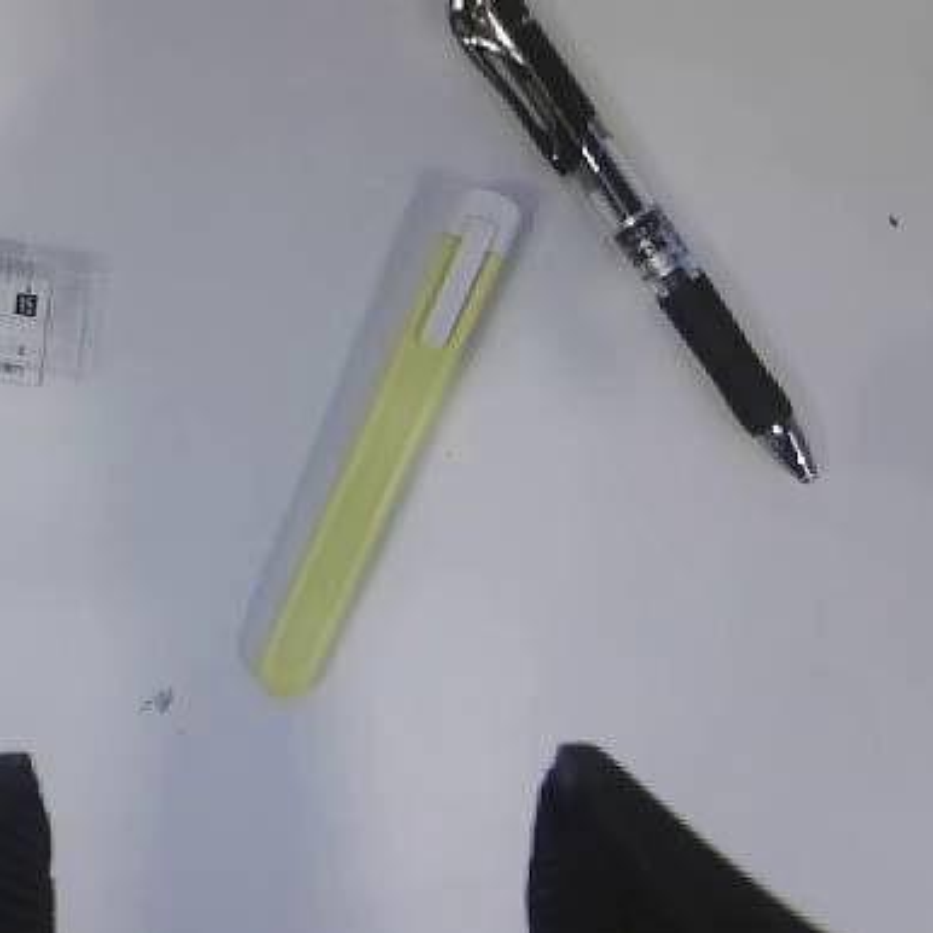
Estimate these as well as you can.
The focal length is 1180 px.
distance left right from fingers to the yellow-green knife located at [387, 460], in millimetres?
28 right
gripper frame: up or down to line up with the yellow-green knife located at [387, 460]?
down
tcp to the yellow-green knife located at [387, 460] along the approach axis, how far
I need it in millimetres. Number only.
161
